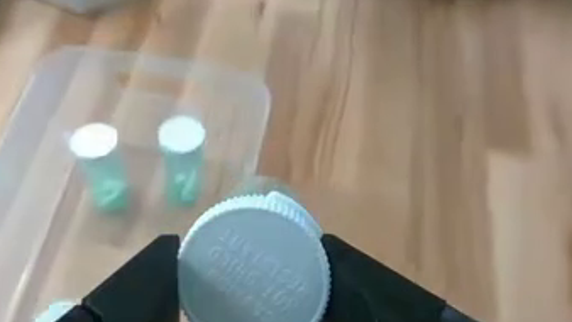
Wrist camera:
The distance from the camera to the spot at pixel column 357, row 219 is 15 in.
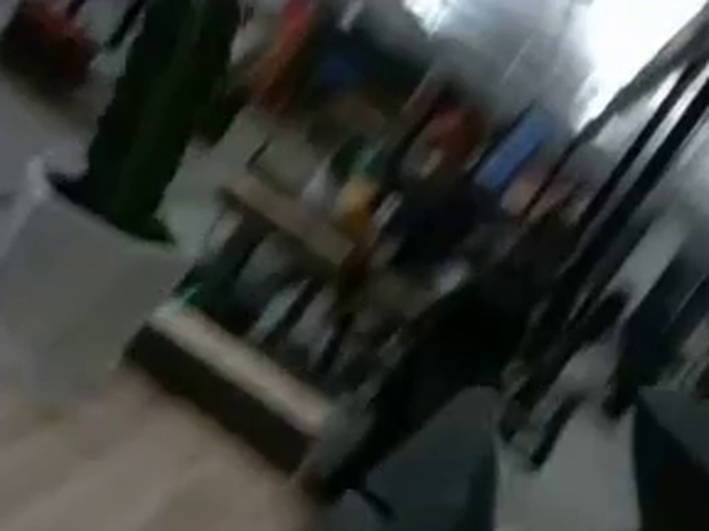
The distance from the camera to the spot at pixel column 203, row 492 is 26 in.
